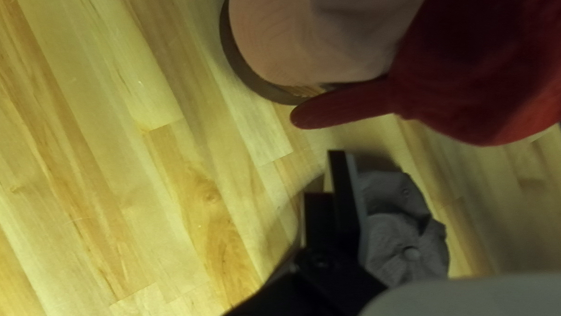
what depth is the grey cap located at (403, 243) at
Answer in cm.
Answer:
roughly 46.1 cm
Which is the more distant of pixel (418, 311) and pixel (81, 130)?
Answer:
pixel (81, 130)
Camera-to-pixel (181, 249) range (cm)?
Answer:
roughly 45.2 cm
Distance, the grey cap located at (403, 243) to pixel (373, 205) (cm)?
Answer:
roughly 4.6 cm
What's the range from the camera to pixel (373, 205) (cm)?
Answer:
roughly 47.2 cm
Find the depth of pixel (95, 211). Answer in cm.
Answer:
roughly 43.5 cm
